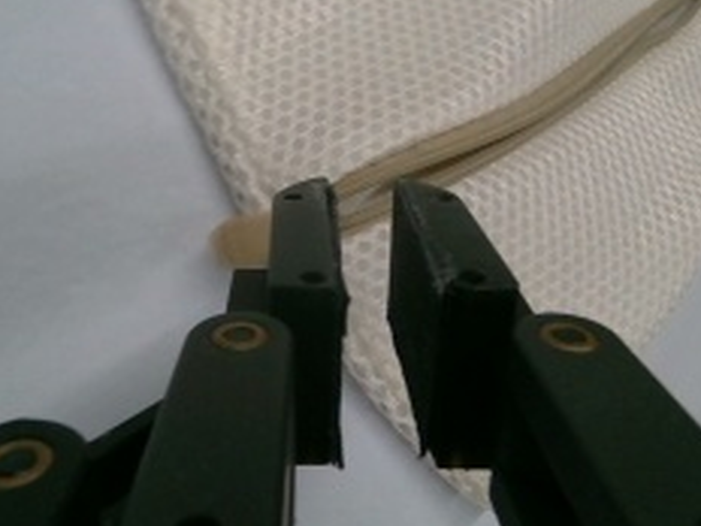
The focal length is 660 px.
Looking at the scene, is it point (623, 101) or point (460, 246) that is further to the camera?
point (623, 101)

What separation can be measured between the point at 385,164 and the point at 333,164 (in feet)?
0.050

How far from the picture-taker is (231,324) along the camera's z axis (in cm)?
7.2

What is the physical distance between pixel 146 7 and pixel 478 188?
0.099 meters

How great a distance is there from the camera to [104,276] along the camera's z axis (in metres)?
0.131

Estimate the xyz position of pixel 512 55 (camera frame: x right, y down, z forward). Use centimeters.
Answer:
(4.9, -6.3, 20.1)

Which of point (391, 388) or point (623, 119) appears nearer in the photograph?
point (391, 388)

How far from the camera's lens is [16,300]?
121 mm

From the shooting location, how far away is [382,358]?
0.511 ft

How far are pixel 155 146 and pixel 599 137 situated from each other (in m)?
0.144

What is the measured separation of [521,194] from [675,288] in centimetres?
6.9

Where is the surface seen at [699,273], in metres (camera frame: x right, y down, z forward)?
(0.123, 0.003, 0.244)

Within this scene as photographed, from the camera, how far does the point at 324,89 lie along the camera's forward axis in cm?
16.1

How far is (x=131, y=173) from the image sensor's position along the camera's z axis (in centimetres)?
13.8

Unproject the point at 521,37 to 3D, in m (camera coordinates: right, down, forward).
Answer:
(0.053, -0.070, 0.205)

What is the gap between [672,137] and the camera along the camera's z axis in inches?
9.36

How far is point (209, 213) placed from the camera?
146 mm

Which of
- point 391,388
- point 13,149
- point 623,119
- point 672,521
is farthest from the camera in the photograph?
point 623,119

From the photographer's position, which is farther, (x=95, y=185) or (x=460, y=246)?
(x=95, y=185)

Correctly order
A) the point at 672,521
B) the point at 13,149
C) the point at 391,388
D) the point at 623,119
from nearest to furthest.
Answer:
the point at 672,521 < the point at 13,149 < the point at 391,388 < the point at 623,119

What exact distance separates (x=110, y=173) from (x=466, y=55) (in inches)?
4.29

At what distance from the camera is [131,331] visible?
0.132 meters

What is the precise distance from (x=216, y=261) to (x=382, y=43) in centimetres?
7.6
